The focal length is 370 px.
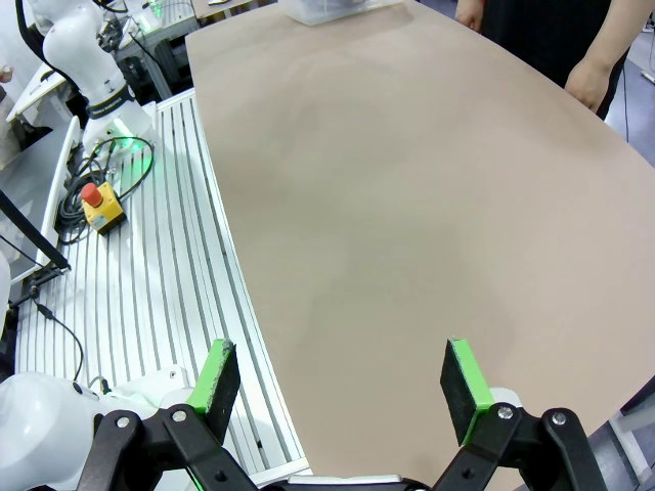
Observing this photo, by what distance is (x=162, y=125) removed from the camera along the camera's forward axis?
2.906ft

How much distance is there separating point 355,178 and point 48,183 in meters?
0.815

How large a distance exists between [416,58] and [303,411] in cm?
60.7

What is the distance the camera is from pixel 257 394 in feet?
1.519

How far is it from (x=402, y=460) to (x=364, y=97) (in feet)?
1.651

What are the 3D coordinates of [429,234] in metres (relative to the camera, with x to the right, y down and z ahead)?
(0.107, -0.020, 0.389)

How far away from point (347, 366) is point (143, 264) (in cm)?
47.1

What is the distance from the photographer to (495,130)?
1.536 ft

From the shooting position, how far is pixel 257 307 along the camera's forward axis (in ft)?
1.217

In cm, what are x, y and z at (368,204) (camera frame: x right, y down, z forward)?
(4.6, -5.7, 42.5)

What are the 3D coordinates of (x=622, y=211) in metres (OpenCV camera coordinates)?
(0.374, -0.053, 0.364)

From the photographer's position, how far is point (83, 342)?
0.546 meters

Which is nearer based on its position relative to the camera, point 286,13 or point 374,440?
point 374,440

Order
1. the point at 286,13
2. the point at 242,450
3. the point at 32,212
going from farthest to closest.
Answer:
the point at 286,13 → the point at 32,212 → the point at 242,450

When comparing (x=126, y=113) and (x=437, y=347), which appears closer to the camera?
(x=437, y=347)

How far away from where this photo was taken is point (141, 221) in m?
0.684

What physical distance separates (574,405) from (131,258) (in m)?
0.716

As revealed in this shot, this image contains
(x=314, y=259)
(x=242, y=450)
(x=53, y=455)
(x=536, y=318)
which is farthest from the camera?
(x=242, y=450)

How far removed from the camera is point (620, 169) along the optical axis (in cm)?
40.0

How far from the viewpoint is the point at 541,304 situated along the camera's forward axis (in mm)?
325

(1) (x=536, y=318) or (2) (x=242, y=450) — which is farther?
(2) (x=242, y=450)

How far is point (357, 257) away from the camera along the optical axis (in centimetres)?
38.7
